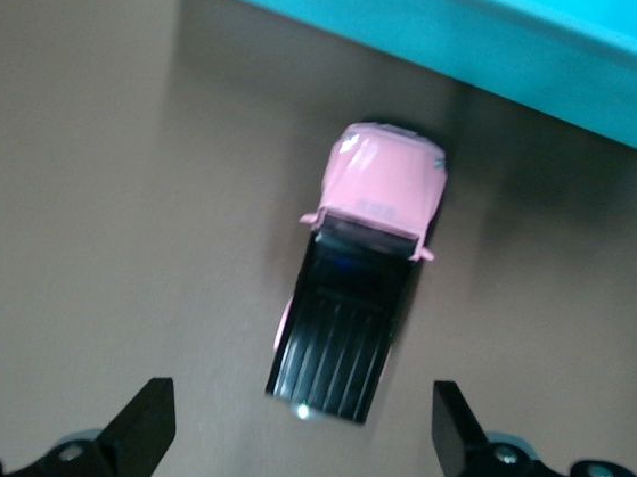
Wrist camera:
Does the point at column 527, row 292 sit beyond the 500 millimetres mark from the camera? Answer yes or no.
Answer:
No.
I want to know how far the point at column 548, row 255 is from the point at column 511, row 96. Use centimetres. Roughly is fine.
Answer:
About 8 centimetres.
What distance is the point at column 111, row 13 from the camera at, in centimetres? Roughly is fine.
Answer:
About 22 centimetres.
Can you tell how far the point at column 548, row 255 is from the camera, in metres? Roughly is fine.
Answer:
About 0.21 metres.
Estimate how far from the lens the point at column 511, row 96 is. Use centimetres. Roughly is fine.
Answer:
About 19 centimetres.
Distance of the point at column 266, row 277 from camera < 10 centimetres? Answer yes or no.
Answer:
No.
